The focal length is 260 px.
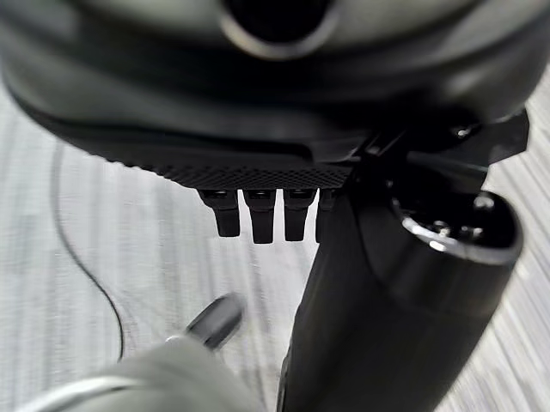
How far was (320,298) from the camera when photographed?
75 millimetres

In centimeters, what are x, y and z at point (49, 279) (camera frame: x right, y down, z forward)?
(-52.5, 14.0, 57.1)

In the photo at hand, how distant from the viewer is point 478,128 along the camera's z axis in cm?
5.5

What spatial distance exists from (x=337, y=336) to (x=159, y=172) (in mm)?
67

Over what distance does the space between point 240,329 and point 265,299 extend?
0.084 meters

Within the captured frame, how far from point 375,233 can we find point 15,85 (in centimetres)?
7.9

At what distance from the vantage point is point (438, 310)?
0.055 metres

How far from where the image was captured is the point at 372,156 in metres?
0.060

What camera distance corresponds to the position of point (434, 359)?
0.061m

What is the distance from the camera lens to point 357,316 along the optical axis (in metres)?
0.065

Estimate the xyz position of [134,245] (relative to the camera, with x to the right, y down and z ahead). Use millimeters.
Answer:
(-367, 72, 626)

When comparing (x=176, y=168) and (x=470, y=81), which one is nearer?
(x=470, y=81)

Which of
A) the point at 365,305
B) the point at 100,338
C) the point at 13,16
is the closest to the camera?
the point at 13,16

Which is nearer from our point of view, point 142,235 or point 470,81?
point 470,81

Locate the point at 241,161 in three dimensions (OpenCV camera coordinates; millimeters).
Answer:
(-12, -14, 66)

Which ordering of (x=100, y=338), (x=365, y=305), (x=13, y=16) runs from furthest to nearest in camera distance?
(x=100, y=338)
(x=365, y=305)
(x=13, y=16)

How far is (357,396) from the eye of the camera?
7.3 centimetres

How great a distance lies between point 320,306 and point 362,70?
0.060 meters

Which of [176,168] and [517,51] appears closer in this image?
[517,51]

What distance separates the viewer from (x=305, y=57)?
4.4cm

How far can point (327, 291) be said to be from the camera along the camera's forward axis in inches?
2.83

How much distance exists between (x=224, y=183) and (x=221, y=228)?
0.080m
